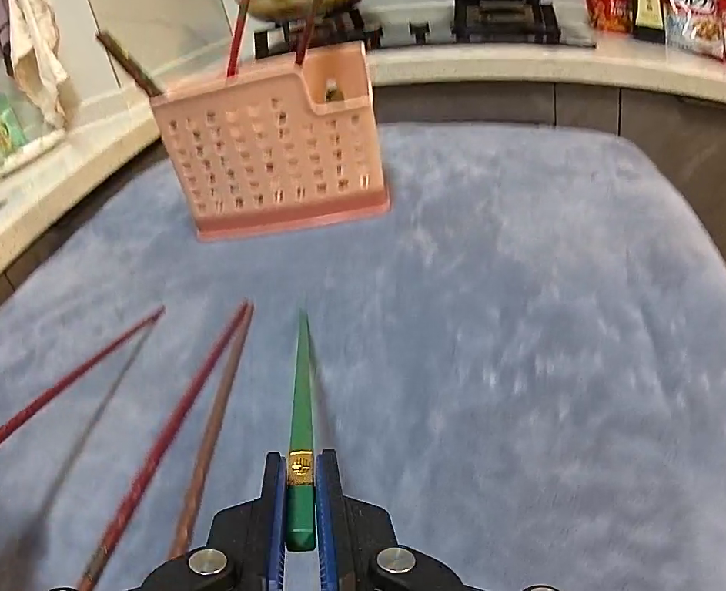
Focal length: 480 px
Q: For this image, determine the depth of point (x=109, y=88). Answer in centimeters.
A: 84.0 cm.
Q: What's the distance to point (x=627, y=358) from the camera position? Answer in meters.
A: 0.260 m.
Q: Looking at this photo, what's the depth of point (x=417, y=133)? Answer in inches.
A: 23.1 in.
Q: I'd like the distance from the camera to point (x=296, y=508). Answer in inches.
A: 4.2 in.
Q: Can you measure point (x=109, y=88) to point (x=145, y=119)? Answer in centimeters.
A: 21.6 cm.
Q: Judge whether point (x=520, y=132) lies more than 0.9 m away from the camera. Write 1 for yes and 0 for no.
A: 0
